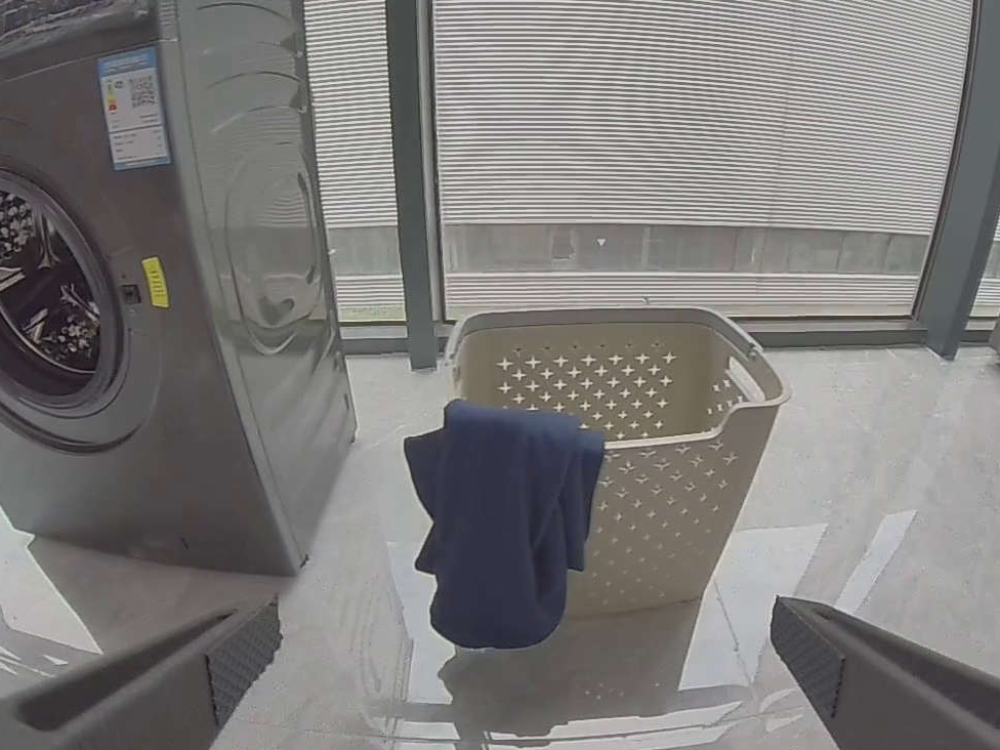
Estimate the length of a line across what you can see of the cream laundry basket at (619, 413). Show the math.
Real span ≈ 41.2 cm
Opposite edges: (615, 308), (628, 609)
Span in the image = √((628 - 615)² + (609 - 308)²) = 301 px
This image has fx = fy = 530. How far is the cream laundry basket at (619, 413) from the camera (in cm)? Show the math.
Distance from the camera = focal length × real span / span in the image = 530 × 41.2 / 301 = 72.5 cm
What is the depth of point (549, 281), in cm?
134.8
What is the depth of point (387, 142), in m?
1.15
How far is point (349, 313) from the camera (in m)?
1.36
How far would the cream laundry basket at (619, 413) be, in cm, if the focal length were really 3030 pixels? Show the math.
Distance from the camera = focal length × real span / span in the image = 3030 × 41.2 / 301 = 414.7 cm
